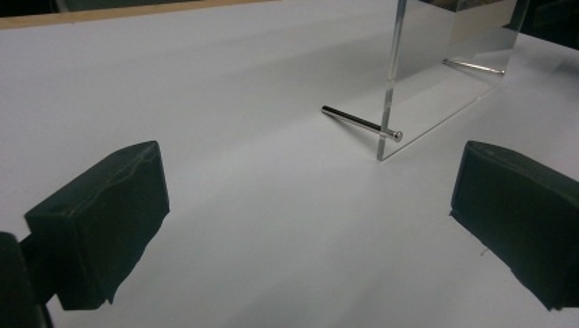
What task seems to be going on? The open gripper seems to be approaching a clear upright panel held up by metal pins, perhaps to grasp it.
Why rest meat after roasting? Resting lets the juices settle so that less is lost when the meat is cut.
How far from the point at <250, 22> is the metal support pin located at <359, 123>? 24.7 cm.
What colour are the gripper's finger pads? The gripper's finger pads are a very dark green, almost black.
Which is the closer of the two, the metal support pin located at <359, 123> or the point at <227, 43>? The metal support pin located at <359, 123>.
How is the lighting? Dim and soft, with faint shadows.
